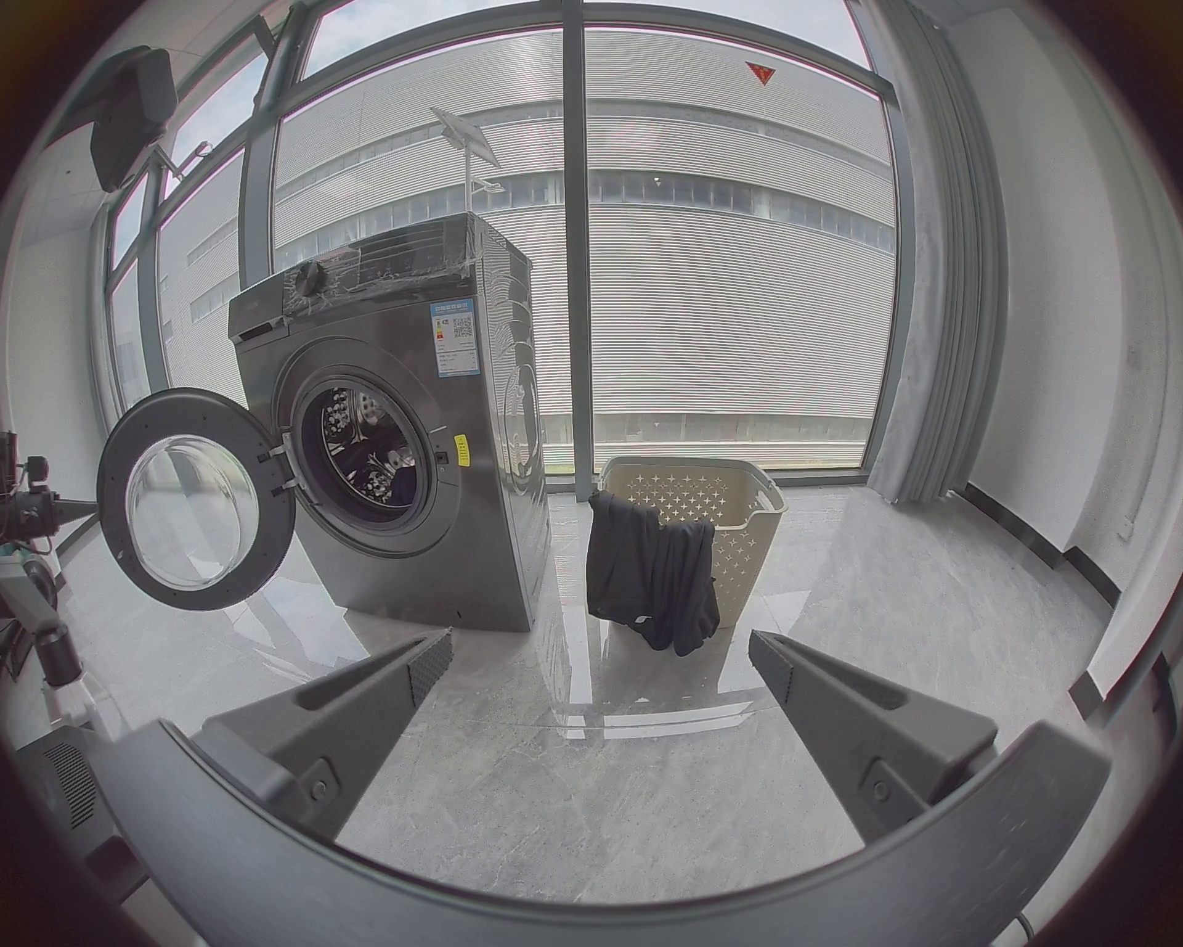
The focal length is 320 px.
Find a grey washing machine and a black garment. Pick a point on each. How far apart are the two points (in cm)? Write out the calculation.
Grey washing machine: pixel (425, 475), depth ≈ 52.2 cm
Black garment: pixel (647, 570), depth ≈ 56.8 cm
Offset in the image plane ≈ 43.0 cm
Depth offset = 56.8 − 52.2 = 4.6 cm
Distance = √(offset in the image plane² + depth offset²) = √(43.0² + 4.6²) = 43.2 cm
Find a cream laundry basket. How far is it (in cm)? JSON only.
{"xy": [733, 494], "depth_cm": 78.0}
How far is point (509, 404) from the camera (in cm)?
56.2
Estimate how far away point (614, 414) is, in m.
1.292
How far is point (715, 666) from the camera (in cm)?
61.4
